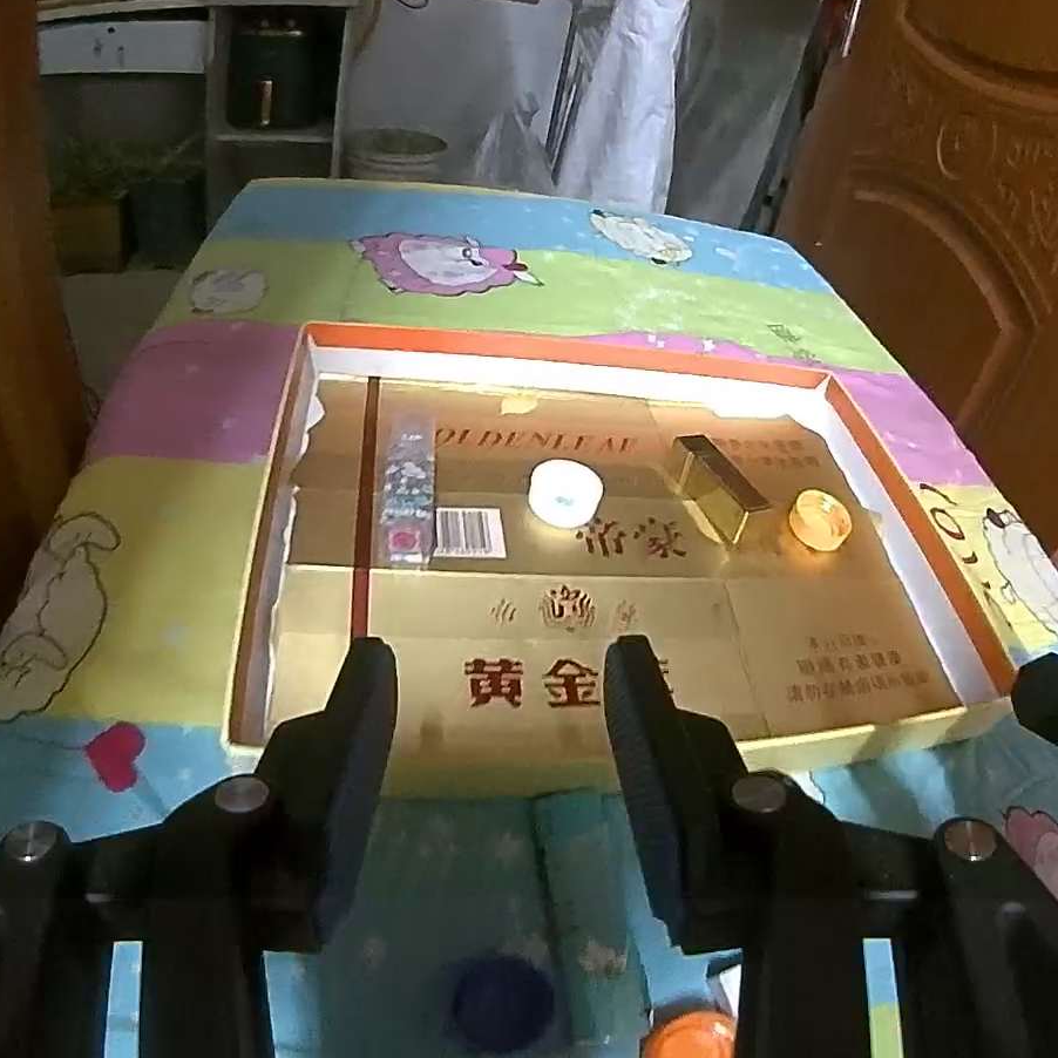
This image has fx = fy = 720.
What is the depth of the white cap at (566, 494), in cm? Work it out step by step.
Real span ~ 3.1 cm
Edge pixels: (528, 486), (600, 502)
Span in pixels = sqrt((600 - 528)**2 + (502 - 486)**2) = 74 px
Depth = focal length * real span / span in pixels = 720 * 3.1 / 74 = 30.2 cm
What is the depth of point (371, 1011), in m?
0.15
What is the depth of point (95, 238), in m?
1.58
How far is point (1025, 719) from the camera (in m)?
0.13
